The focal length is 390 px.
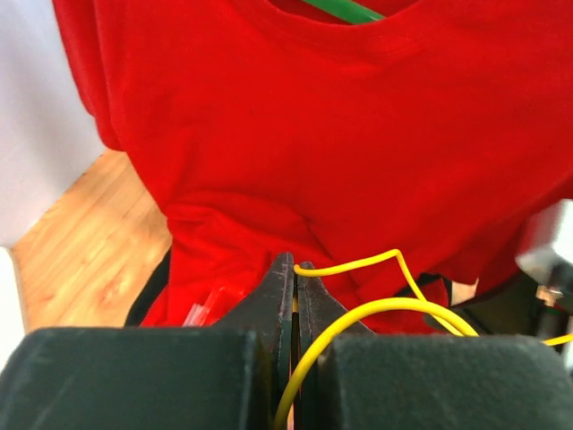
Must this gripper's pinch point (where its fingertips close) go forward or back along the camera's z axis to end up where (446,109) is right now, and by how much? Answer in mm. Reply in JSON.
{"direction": "forward", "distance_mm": 97}

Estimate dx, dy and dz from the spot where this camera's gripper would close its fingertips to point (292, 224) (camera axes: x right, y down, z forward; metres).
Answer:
(0.004, -0.009, 0.316)

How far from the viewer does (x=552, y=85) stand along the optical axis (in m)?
0.203

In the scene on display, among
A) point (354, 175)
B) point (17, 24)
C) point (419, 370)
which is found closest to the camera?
point (419, 370)

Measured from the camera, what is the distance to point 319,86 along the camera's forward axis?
27.9 cm

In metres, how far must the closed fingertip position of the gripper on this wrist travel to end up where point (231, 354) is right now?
0.116

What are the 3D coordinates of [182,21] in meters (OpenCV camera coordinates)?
(-0.076, -0.142, 0.285)

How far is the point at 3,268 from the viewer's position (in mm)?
461

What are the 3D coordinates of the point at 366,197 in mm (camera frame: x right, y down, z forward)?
(75, -16, 360)

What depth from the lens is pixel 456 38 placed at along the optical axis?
0.209 meters

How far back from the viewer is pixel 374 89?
25.9 cm

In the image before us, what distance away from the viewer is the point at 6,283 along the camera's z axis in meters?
0.453

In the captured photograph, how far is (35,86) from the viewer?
17.73 inches

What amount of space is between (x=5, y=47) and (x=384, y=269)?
1.477 ft

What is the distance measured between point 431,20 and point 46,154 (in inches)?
19.04

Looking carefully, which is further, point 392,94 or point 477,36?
point 392,94

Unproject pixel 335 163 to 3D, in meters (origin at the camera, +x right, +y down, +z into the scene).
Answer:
(0.043, -0.045, 0.341)

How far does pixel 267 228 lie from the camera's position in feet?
1.513

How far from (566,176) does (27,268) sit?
0.565m

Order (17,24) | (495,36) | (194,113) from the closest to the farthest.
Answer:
(495,36) → (194,113) → (17,24)

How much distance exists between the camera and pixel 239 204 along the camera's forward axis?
0.461 metres

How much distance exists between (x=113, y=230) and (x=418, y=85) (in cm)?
43.3

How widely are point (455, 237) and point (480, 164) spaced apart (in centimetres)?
7.4

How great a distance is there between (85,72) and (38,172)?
0.618 ft

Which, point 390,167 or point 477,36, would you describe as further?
point 390,167

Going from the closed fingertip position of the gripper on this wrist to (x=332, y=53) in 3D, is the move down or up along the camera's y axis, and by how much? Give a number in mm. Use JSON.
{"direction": "up", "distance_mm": 126}

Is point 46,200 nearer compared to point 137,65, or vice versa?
point 137,65
